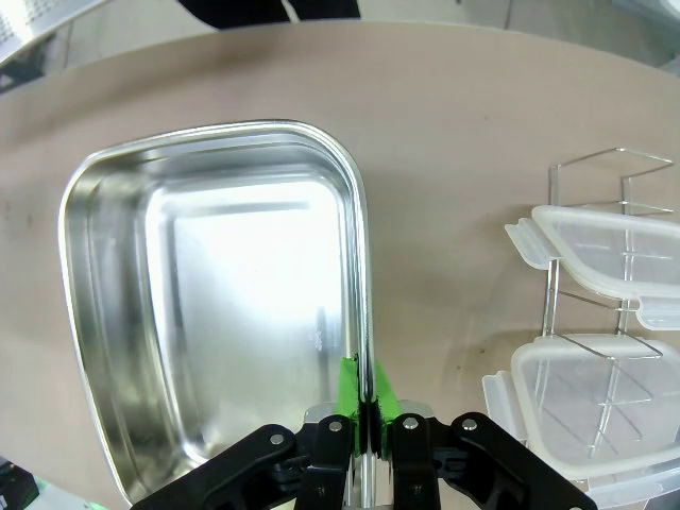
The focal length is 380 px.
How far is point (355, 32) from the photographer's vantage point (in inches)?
12.41

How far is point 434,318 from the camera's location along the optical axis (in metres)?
0.328

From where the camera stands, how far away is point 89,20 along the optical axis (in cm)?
125.6

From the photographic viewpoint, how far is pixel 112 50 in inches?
49.27

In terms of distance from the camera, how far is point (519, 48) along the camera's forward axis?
29.8 centimetres

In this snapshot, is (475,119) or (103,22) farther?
(103,22)

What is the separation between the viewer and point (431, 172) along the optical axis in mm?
318

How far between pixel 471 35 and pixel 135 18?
1.596m

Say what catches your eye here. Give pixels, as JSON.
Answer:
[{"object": "wire rack", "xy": [606, 171]}]

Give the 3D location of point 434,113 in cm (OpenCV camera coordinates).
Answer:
(8.3, -13.3, 31.4)

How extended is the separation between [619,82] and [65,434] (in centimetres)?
79.2

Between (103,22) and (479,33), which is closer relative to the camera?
(479,33)

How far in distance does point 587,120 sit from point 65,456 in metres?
0.760

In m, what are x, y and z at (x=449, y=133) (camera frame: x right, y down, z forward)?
(0.096, -0.115, 0.314)

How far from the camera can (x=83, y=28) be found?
1.261 meters

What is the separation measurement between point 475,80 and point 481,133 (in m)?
0.052

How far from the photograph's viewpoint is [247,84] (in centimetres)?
33.1

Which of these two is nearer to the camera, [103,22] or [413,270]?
[413,270]
